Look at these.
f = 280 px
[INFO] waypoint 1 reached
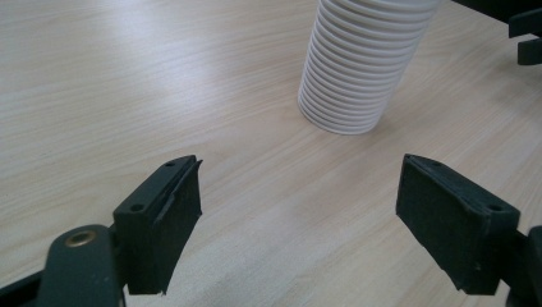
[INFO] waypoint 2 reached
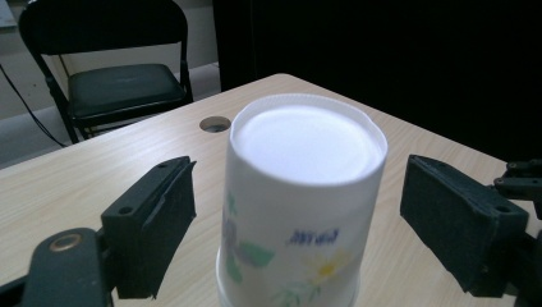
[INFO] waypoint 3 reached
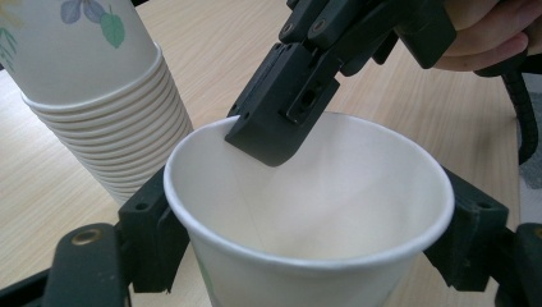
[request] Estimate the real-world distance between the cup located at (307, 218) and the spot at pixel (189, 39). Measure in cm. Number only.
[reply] 38
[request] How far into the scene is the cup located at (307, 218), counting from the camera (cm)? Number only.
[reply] 11
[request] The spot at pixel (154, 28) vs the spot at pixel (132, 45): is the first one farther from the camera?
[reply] Yes
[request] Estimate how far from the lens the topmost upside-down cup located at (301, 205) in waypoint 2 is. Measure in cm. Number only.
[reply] 8
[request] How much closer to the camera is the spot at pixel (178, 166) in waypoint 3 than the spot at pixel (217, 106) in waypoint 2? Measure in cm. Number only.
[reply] 42
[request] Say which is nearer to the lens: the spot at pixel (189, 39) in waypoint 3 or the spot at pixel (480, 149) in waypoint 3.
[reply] spot at pixel (480, 149) in waypoint 3
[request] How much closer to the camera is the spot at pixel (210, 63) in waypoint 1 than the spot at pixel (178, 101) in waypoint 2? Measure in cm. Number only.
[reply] 77
